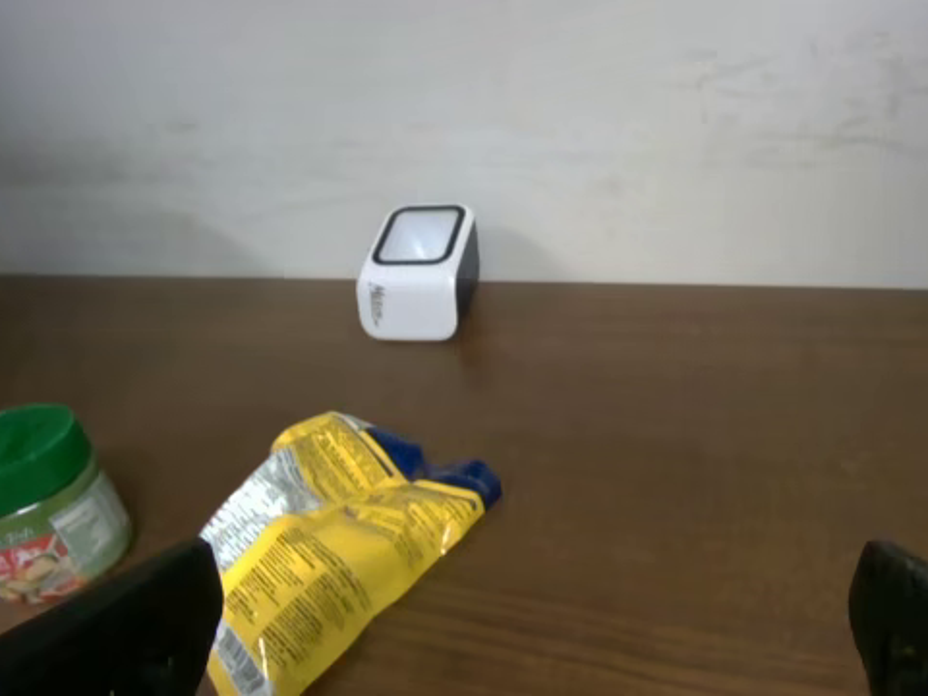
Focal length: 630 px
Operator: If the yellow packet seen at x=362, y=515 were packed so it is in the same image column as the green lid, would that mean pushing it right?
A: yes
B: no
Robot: B
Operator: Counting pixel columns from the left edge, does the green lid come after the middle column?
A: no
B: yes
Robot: A
